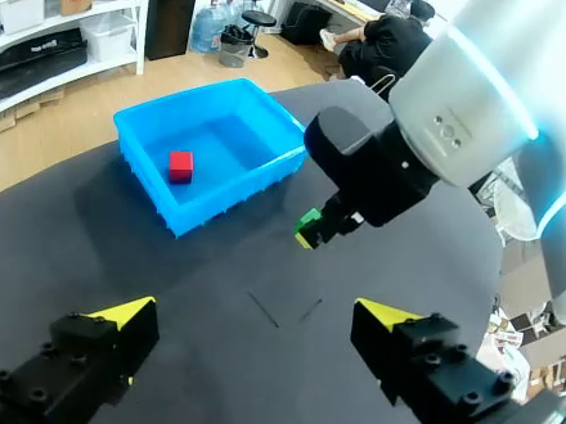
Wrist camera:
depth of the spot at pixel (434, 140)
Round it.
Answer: 15 cm
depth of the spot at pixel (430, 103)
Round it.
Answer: 14 cm
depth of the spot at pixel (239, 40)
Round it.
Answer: 166 cm
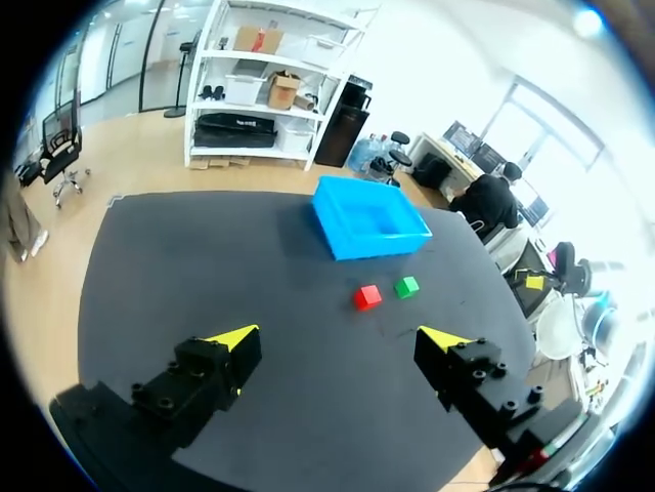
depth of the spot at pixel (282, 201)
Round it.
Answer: 43 cm
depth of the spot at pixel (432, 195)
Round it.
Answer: 278 cm
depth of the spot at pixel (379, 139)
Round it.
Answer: 215 cm
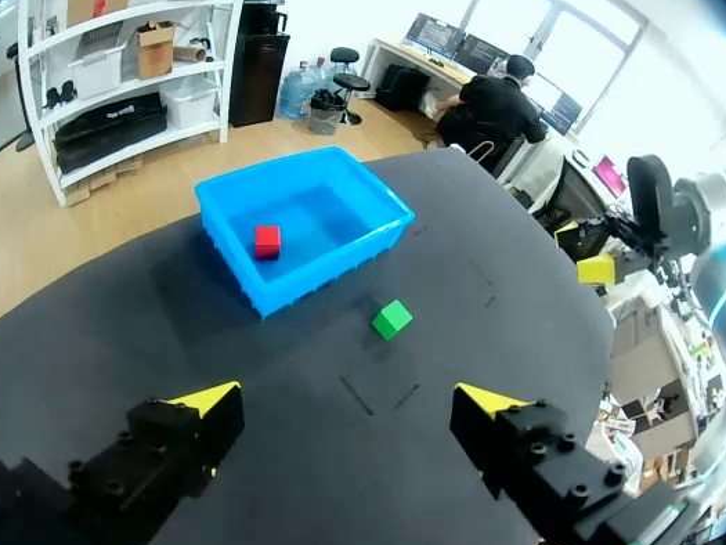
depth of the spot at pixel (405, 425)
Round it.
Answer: 28 cm
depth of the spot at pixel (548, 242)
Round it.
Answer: 64 cm
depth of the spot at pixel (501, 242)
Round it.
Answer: 55 cm
